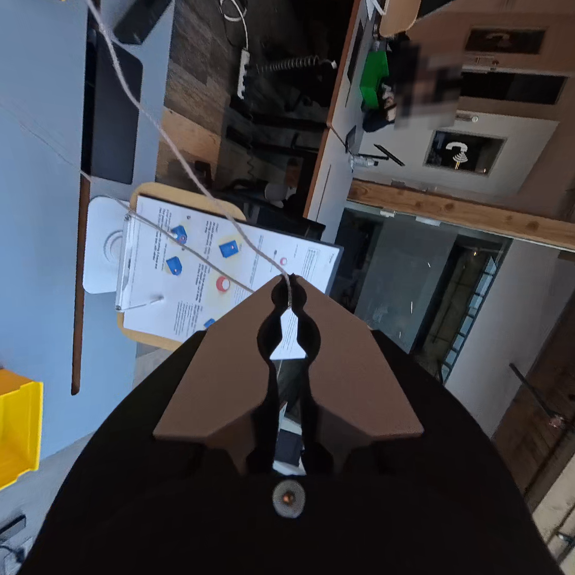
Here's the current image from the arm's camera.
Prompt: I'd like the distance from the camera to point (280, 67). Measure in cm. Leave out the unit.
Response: 171.3

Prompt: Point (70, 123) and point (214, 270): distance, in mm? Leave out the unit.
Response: 376

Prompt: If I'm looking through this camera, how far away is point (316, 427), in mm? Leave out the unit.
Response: 69

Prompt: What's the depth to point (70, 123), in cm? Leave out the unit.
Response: 56.1

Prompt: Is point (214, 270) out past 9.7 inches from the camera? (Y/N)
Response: Y

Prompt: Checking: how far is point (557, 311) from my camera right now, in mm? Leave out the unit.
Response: 3177

